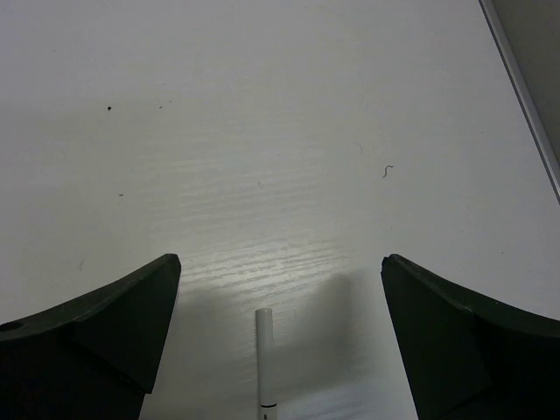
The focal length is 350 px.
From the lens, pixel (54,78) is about 16.3 cm away.
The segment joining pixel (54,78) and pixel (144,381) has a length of 14.5 cm.
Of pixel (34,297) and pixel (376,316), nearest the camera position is pixel (34,297).
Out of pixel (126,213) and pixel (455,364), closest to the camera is pixel (455,364).
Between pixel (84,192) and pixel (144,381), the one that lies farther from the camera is pixel (84,192).
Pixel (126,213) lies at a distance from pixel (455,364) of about 13.9 cm.
